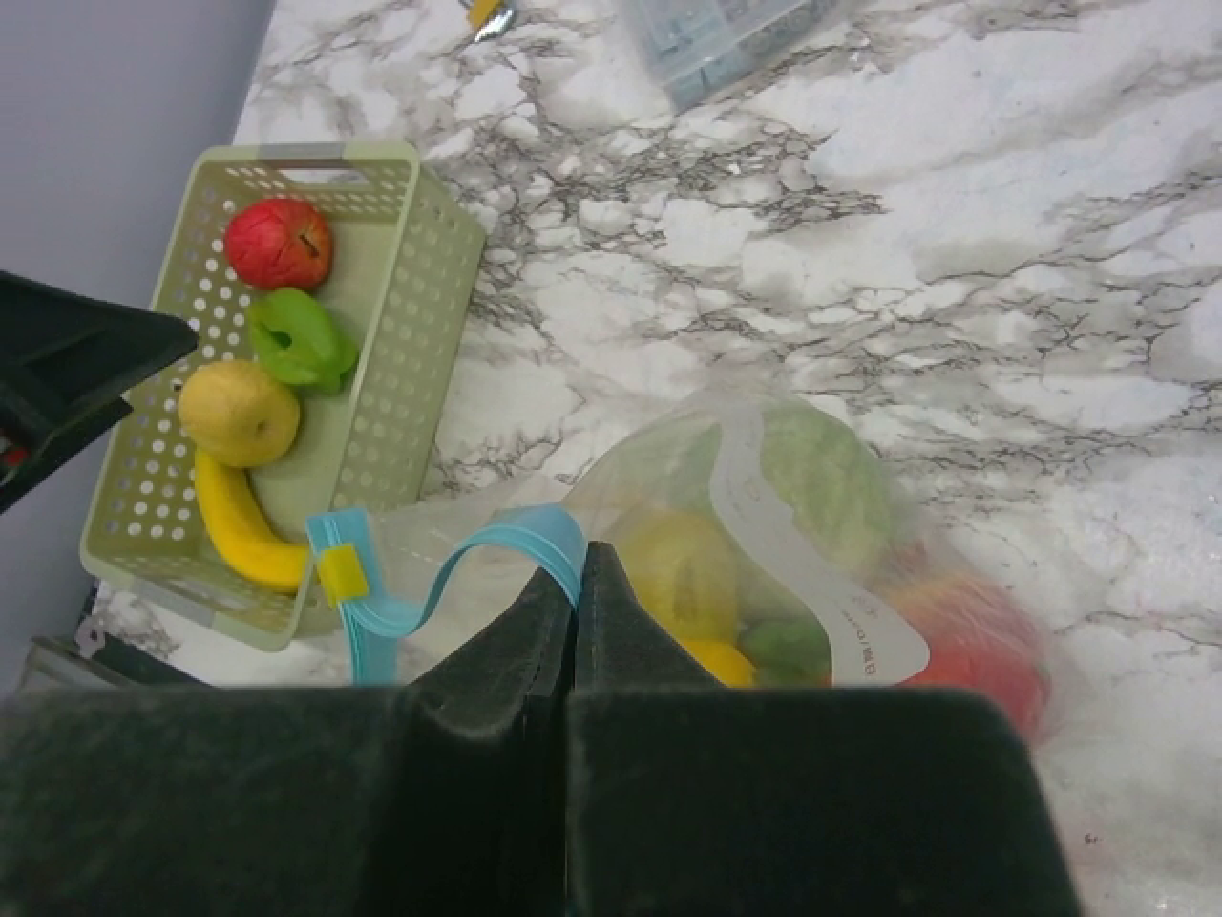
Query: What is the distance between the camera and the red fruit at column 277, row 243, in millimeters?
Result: About 503 mm
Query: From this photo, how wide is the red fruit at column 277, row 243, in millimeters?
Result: About 70 mm
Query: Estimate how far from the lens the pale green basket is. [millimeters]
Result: About 426 mm
